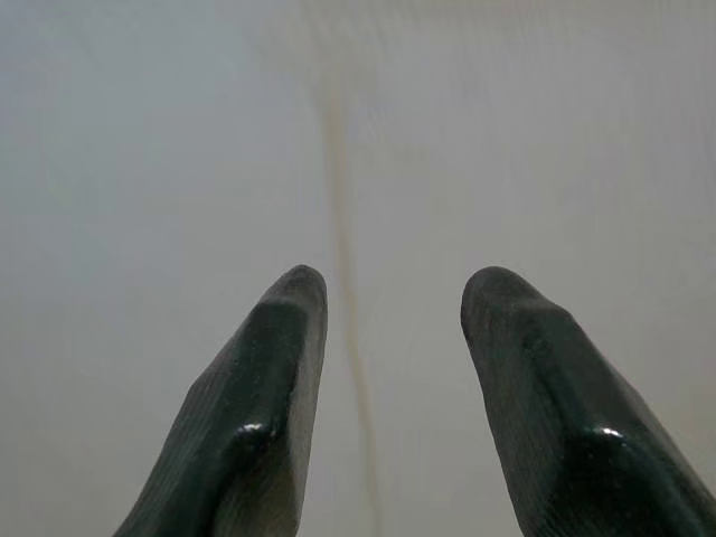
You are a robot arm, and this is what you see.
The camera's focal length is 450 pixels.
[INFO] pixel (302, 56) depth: 19.6 cm
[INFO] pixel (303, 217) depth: 24.2 cm
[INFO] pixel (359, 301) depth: 26.5 cm
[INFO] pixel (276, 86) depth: 20.5 cm
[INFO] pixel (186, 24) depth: 19.3 cm
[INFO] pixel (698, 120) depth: 18.9 cm
